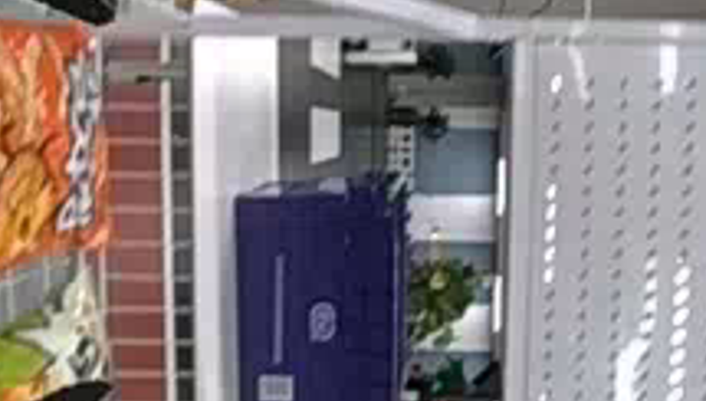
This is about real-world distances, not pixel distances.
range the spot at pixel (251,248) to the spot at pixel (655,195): 1.03 m.
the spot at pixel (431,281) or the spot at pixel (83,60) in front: The spot at pixel (83,60).
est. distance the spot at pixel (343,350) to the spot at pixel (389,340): 0.10 m.
